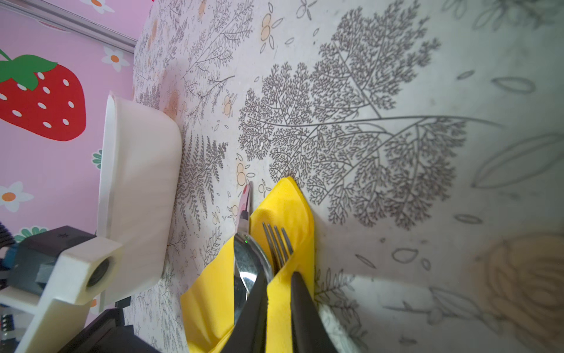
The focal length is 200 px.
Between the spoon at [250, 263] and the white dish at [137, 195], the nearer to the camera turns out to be the spoon.
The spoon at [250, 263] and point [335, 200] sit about 6.0 cm from each other.
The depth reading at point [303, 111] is 10.9 cm.
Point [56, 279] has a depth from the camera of 12.1 cm.
